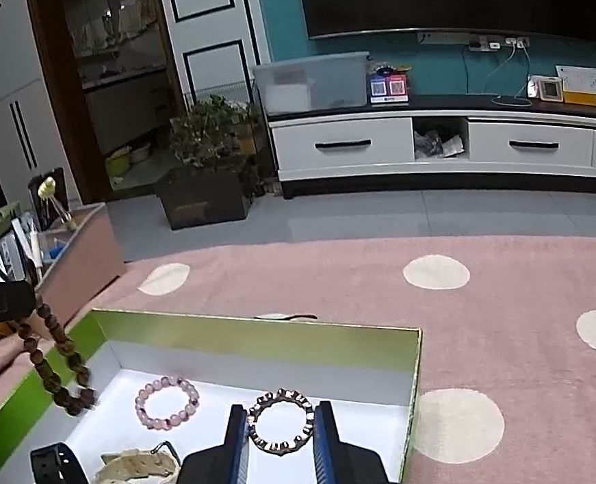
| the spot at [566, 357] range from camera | 29.4cm |
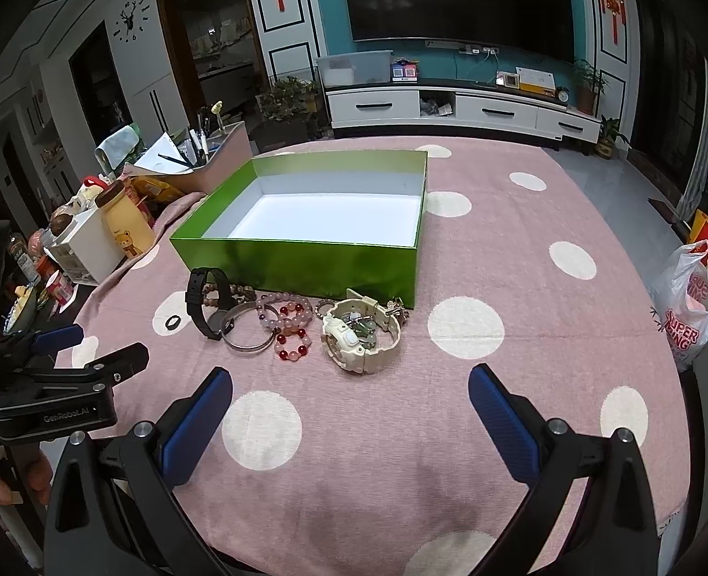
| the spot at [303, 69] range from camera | 163.4cm |
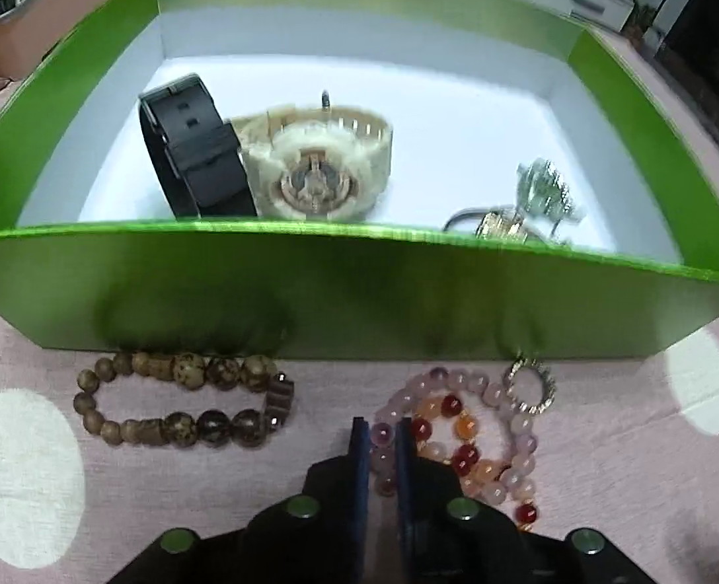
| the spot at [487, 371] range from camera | 14.5cm |
